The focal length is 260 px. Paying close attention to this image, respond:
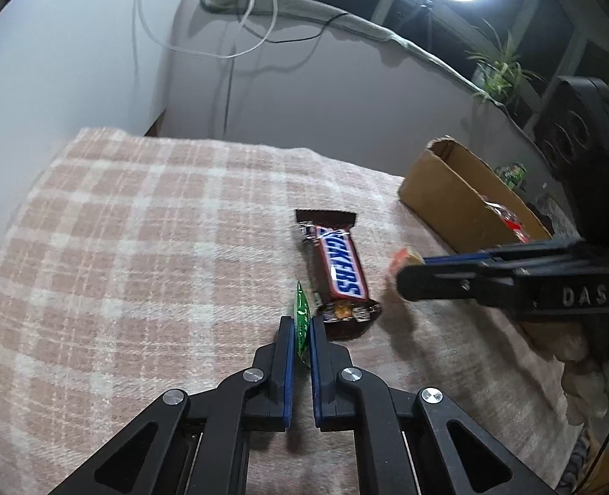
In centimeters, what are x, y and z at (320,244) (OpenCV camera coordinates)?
(0.9, -0.2, 14.8)

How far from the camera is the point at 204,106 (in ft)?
1.714

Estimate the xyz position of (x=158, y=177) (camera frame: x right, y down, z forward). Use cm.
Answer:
(-10.5, -5.2, 16.2)

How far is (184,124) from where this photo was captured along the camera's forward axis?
0.545 metres

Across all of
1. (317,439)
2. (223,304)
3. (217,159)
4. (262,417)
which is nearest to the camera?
(262,417)

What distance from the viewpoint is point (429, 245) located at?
21.6 centimetres

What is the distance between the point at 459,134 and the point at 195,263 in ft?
2.777

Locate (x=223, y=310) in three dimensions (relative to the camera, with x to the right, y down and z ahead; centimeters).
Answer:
(-4.0, 3.1, 12.1)

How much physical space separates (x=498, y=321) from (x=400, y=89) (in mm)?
601

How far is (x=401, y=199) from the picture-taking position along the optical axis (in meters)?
0.245

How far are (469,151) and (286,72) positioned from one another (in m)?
0.428

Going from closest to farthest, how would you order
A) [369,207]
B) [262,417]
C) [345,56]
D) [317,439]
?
[262,417] → [317,439] → [369,207] → [345,56]

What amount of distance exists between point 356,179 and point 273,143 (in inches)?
18.20

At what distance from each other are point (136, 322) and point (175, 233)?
59 mm

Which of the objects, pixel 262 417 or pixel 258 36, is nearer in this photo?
pixel 262 417

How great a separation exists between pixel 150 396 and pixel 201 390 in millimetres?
24

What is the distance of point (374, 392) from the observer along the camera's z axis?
0.219 ft

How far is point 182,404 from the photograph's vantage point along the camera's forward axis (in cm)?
5.9

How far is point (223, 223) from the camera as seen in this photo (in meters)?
0.155

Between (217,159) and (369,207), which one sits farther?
(369,207)

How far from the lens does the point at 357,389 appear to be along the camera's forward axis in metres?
0.069

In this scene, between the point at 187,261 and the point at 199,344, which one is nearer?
the point at 199,344

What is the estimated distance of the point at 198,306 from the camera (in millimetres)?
118
